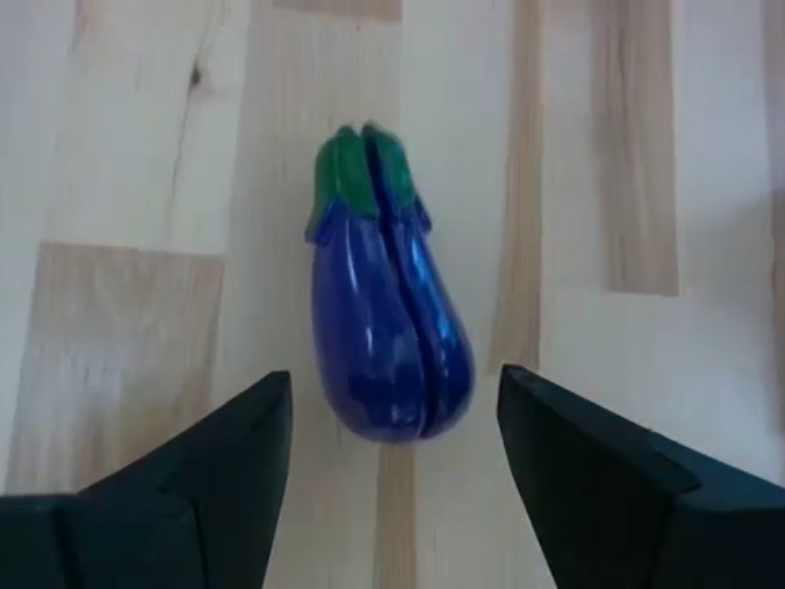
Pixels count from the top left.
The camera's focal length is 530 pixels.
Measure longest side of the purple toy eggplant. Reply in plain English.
7 cm, roughly.
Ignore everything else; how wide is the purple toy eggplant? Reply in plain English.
Best guess: 3 cm.
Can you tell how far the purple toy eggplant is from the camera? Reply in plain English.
Approximately 11 cm.
